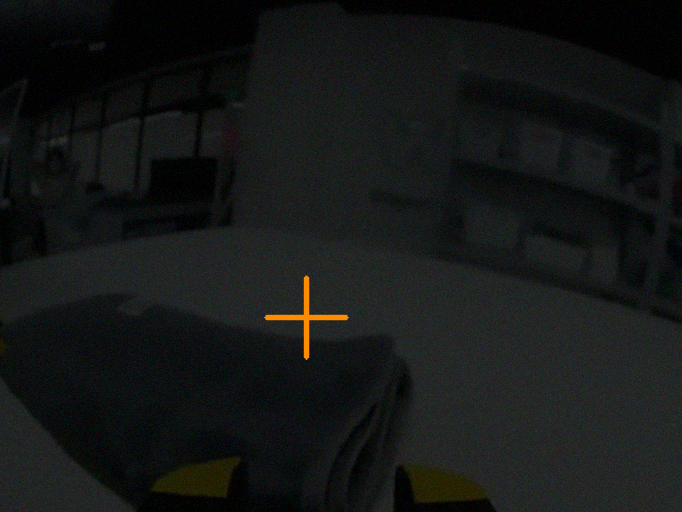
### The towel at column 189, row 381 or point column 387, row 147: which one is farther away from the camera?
Point column 387, row 147.

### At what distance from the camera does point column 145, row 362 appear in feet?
0.7 ft.

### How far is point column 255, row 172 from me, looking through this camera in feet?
9.4 ft.

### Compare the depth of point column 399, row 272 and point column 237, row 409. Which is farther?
Point column 399, row 272.

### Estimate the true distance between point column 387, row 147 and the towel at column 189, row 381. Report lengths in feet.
8.8 ft.

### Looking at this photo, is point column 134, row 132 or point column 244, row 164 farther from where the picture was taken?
Point column 134, row 132.

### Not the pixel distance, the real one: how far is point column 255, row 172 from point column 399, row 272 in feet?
7.8 ft.

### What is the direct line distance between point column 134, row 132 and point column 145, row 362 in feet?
16.1 ft.

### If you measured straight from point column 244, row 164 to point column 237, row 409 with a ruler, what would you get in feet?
9.6 ft.

